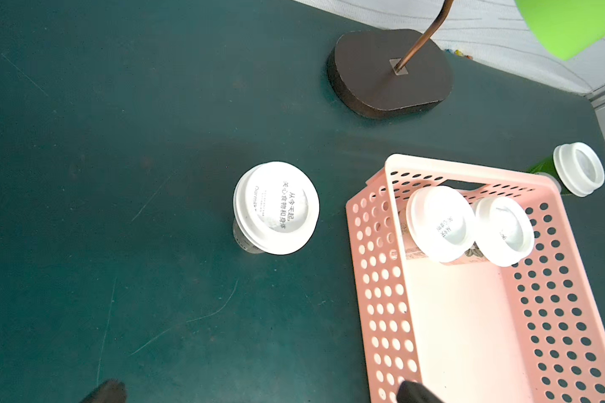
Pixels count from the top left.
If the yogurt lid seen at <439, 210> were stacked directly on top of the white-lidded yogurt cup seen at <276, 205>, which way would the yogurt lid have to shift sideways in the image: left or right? Left.
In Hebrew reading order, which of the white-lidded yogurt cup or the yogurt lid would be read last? The white-lidded yogurt cup.
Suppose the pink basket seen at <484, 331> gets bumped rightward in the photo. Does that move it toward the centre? No.
